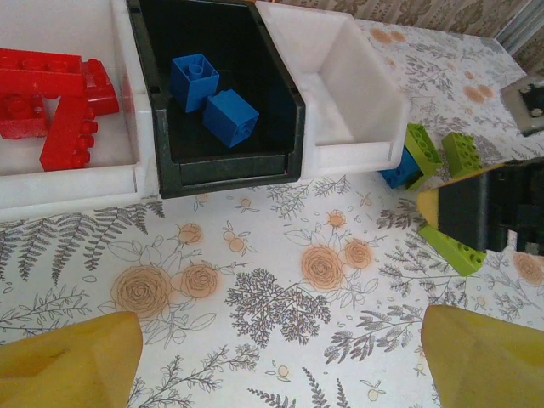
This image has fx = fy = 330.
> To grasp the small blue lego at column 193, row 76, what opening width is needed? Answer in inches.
Close to 1.9 inches.
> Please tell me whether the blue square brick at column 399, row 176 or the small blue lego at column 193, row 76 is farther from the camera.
The blue square brick is further away.
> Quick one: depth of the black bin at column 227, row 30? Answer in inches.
Roughly 12.8 inches.
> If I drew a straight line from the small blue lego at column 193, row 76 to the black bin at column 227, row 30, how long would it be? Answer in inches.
About 2.7 inches.
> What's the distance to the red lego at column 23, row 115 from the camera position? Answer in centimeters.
The depth is 24.9 centimeters.
